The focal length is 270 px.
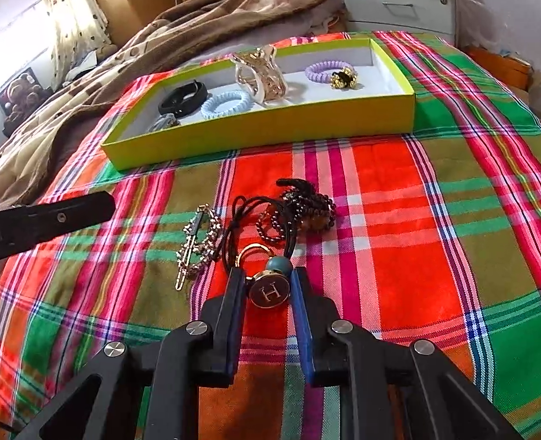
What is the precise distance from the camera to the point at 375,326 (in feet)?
0.355

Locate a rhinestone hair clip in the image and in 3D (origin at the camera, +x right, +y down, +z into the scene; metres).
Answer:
[200,243], at (-0.042, 0.014, 0.160)

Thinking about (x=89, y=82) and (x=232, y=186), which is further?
(x=89, y=82)

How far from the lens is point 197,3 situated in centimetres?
105.7

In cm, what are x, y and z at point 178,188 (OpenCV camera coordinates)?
(-7.0, -2.4, 19.7)

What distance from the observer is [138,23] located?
141.5 centimetres

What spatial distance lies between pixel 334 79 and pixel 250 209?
6.32 inches

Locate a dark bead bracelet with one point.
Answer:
(299,212)

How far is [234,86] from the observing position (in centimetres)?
29.5

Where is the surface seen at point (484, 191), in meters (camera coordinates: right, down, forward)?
(0.137, -0.016, 0.132)

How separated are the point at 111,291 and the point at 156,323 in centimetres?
4.8

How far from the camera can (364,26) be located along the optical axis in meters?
0.711

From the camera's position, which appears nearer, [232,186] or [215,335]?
[215,335]

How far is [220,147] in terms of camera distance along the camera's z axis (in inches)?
8.25

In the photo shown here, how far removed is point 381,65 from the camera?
0.742 ft

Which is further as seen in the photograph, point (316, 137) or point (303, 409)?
point (316, 137)

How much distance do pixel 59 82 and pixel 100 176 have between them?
236.1 cm

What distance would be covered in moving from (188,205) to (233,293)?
0.106 m

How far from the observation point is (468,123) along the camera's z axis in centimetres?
16.9
